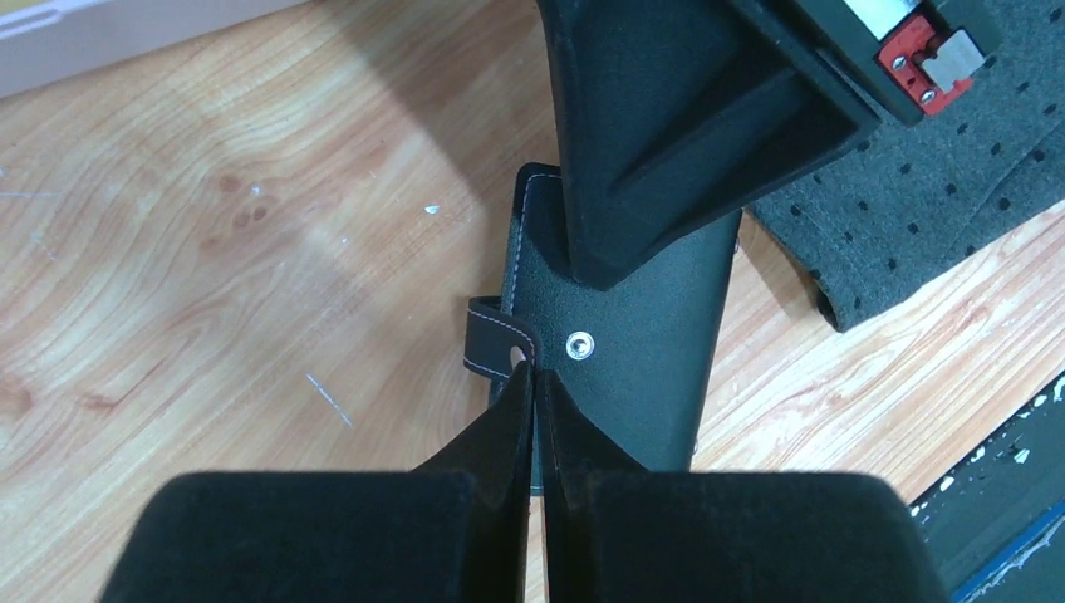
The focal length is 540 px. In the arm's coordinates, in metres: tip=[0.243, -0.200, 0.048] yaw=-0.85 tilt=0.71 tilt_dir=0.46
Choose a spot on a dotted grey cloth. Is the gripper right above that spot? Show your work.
Dotted grey cloth: at (941, 185)
Spot straight below the gripper: (517, 339)
Offset right in the image ~ 0.157 m
Offset up in the image ~ 0.055 m
Image right, in the arm's axes = (cos(yaw), sin(yaw)) = (cos(-0.85), sin(-0.85)) = (0.660, -0.751)
Image up, in the arm's axes = (-sin(yaw), cos(yaw)) = (0.751, 0.660)
Move = offset right * image right + offset up * image up = 0.157 * (0.660, -0.751) + 0.055 * (0.751, 0.660) = (0.145, -0.082) m
New position = tip + move = (0.243, -0.200) + (0.145, -0.082) = (0.388, -0.282) m
Length of the move = sqrt(0.145**2 + (-0.082)**2) = 0.167 m
Lined up (within 0.02 m)? 0.167 >= 0.02, so no
